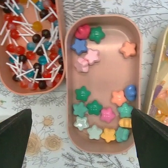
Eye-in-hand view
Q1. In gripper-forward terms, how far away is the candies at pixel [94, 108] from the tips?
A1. 0.084m

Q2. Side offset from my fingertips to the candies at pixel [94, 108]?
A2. right: 0.020m

